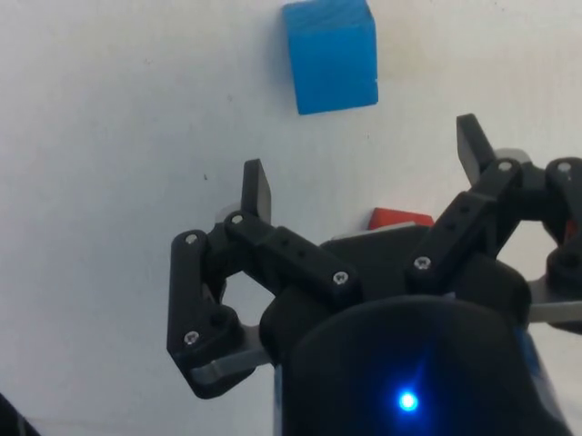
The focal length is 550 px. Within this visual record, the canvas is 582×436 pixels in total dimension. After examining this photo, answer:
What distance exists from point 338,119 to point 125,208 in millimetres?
181

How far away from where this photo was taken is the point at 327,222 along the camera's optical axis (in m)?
0.451

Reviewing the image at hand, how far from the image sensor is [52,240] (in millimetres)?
454

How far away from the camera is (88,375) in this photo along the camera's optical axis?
57.0 cm

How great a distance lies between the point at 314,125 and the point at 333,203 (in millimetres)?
72

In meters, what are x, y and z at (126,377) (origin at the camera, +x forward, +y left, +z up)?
(0.573, 0.171, -0.154)

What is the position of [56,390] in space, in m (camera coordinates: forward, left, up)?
(0.582, 0.246, -0.170)

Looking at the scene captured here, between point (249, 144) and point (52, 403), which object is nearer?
point (249, 144)

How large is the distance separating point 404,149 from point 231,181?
0.432ft

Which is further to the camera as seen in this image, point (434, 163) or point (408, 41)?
point (434, 163)

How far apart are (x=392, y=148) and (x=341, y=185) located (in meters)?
0.048

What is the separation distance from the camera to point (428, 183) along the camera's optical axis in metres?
0.430

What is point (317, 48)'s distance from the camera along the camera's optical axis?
1.004 ft

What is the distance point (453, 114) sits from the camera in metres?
0.393

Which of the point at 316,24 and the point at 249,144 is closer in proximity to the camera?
the point at 316,24

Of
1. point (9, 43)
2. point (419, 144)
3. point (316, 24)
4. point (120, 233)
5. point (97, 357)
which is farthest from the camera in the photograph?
point (97, 357)

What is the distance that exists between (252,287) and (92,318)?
15.3 cm

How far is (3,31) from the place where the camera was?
0.346 metres

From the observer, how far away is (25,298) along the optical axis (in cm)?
49.4

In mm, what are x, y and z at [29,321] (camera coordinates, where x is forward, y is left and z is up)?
(514, 242, -86)

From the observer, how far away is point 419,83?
377mm

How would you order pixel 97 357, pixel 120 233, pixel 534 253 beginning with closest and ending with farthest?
1. pixel 120 233
2. pixel 534 253
3. pixel 97 357

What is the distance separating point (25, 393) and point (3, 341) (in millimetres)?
87
